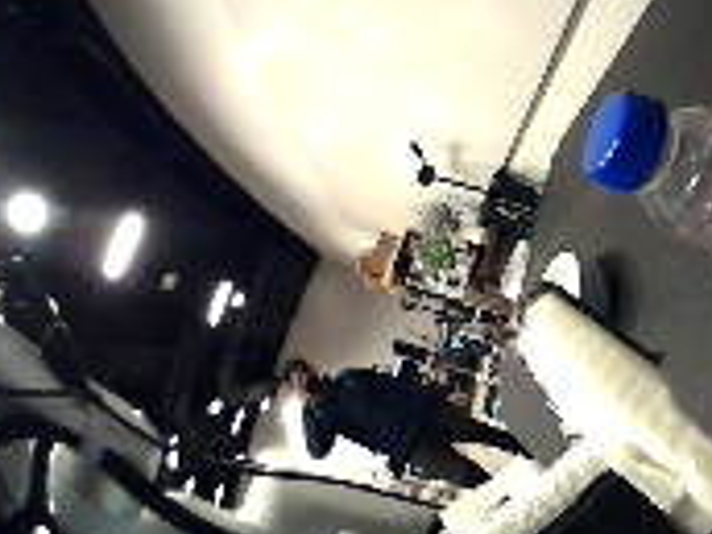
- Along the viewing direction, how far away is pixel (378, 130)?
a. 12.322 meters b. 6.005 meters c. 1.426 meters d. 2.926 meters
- c
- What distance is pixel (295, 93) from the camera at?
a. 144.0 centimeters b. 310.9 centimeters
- a
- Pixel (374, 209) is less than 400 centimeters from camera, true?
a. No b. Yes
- b
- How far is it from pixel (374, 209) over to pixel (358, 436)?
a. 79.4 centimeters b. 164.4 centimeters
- b
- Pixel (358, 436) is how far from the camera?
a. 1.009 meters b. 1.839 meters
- b
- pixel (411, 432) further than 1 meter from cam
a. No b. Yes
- b
